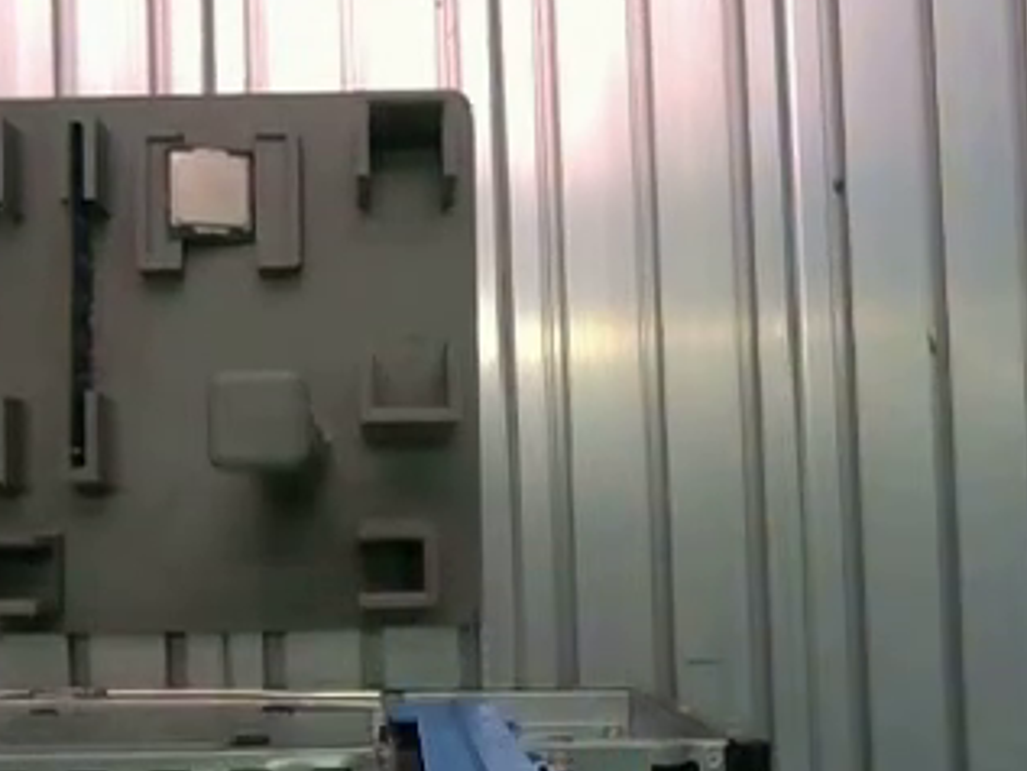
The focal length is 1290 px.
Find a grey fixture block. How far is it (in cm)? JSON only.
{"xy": [218, 309], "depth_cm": 52.0}
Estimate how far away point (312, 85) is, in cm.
53.3
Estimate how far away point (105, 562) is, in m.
0.517
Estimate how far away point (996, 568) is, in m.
0.531
